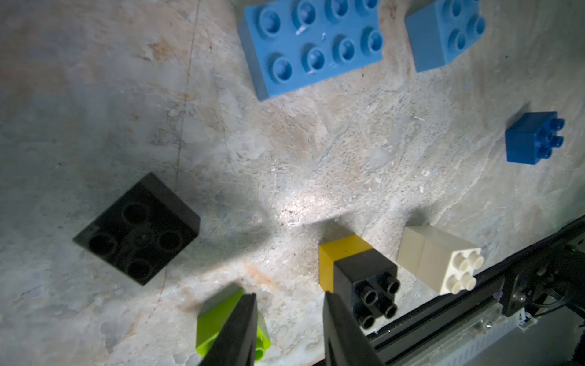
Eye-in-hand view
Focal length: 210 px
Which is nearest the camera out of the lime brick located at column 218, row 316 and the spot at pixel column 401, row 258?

The lime brick located at column 218, row 316 is closer.

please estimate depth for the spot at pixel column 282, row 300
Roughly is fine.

Estimated at 6 inches.

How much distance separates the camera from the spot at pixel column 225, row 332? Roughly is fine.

About 3 inches from the camera.

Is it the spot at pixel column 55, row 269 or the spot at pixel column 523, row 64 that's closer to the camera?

The spot at pixel column 55, row 269, by the look of it.

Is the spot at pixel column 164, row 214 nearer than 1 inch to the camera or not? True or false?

False

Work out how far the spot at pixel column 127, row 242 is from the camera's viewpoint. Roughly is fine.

3 inches.

